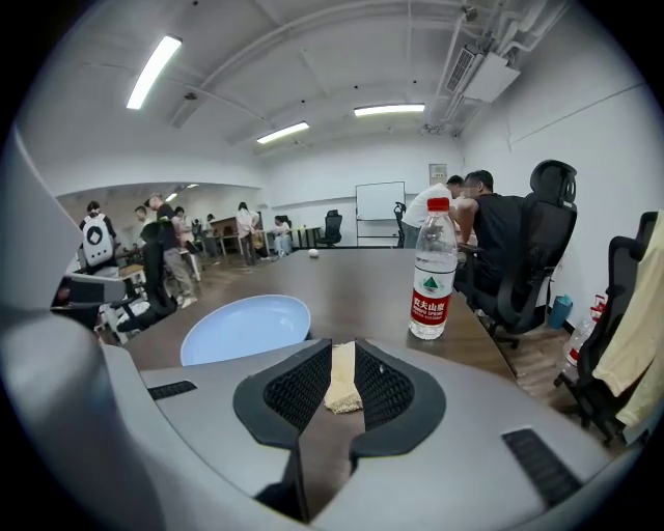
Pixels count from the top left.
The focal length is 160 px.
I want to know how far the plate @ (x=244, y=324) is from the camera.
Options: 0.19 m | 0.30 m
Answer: 0.30 m
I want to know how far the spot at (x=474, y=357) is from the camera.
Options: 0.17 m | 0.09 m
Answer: 0.17 m
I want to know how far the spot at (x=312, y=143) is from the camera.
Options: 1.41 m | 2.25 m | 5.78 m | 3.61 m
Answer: 3.61 m
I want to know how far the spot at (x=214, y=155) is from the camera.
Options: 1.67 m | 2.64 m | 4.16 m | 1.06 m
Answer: 2.64 m
